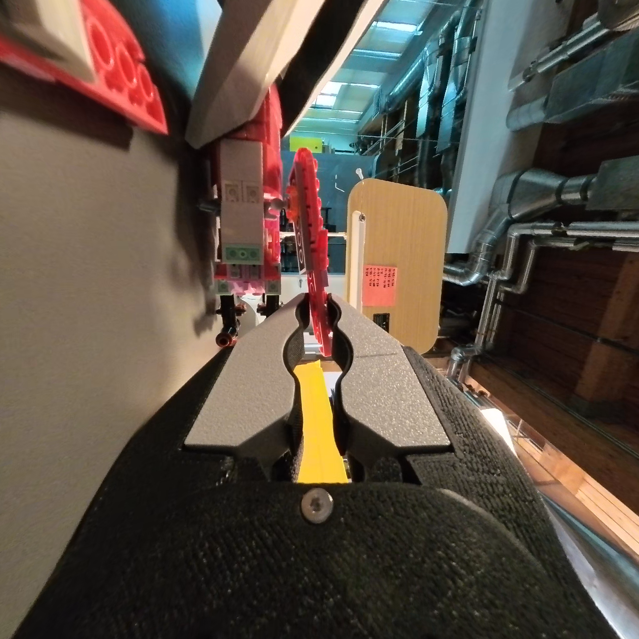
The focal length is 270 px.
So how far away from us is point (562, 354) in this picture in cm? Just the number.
267

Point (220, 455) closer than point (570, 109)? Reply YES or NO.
YES

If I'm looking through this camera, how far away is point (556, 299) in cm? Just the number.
277

